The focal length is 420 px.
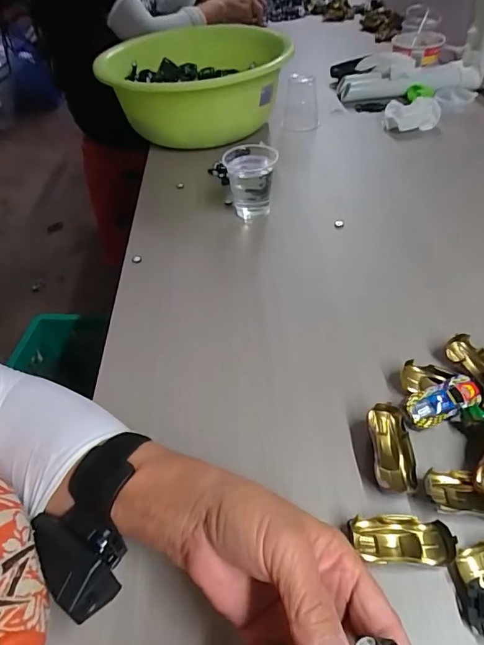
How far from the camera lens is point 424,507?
0.933ft

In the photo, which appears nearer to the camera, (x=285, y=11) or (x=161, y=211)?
(x=161, y=211)

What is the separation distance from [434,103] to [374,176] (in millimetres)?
183

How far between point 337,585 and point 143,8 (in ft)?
4.100

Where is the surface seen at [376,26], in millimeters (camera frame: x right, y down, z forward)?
(318, -697, 983)

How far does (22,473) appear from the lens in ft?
0.920

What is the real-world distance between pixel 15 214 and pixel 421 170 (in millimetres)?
1890

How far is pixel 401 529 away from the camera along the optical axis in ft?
0.916

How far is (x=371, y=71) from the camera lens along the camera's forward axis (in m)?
0.736

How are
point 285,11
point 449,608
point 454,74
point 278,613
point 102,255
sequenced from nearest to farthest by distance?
1. point 278,613
2. point 449,608
3. point 454,74
4. point 285,11
5. point 102,255

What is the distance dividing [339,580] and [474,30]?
34.03 inches

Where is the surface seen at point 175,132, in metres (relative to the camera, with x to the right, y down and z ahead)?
(-0.101, -0.292, 0.640)

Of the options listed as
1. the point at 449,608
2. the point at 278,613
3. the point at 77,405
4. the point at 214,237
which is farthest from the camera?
the point at 214,237

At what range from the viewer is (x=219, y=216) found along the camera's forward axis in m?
0.559

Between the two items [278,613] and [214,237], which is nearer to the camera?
[278,613]

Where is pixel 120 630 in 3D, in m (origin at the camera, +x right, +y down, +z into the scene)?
(-0.077, 0.195, 0.265)

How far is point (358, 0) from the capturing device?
1.104m

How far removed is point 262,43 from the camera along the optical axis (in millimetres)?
680

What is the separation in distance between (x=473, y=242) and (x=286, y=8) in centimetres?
93.7

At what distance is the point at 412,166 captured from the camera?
60.1cm

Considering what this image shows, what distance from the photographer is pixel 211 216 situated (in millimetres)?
560

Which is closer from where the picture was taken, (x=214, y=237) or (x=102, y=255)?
(x=214, y=237)

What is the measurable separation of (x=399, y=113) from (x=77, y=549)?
703 mm
